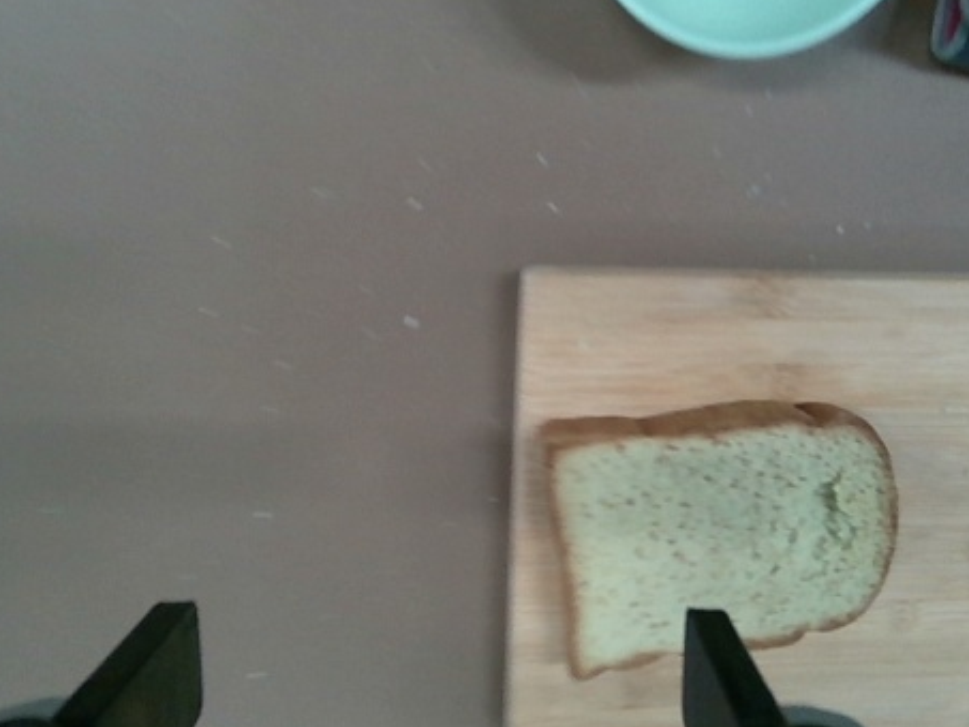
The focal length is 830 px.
1. If the two vertical halves of the frame changed places, would the part of the wooden cutting board at <899, 349> be found to the left of the centre line?
1. no 2. yes
2. yes
2. Would turning the camera left swing it toward or away from the wooden cutting board at <899, 349>?
1. toward 2. away from
2. away from
